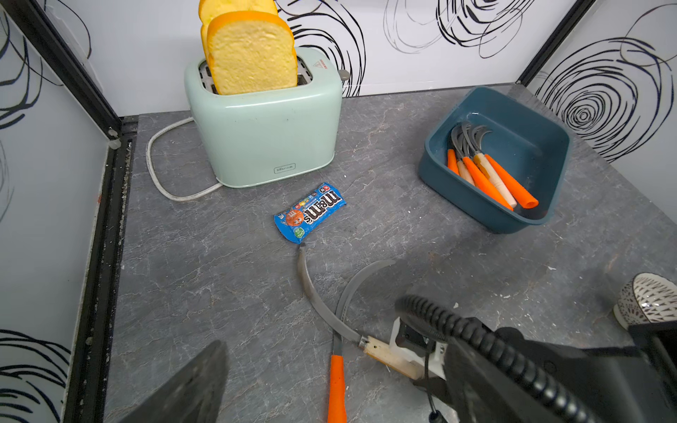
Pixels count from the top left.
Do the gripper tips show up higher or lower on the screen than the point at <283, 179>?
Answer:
lower
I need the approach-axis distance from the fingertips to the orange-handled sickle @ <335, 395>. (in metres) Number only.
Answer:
0.101
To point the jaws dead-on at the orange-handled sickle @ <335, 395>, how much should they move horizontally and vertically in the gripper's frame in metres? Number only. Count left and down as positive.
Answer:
(0.001, 0.227)
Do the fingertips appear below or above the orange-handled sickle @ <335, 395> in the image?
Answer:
above
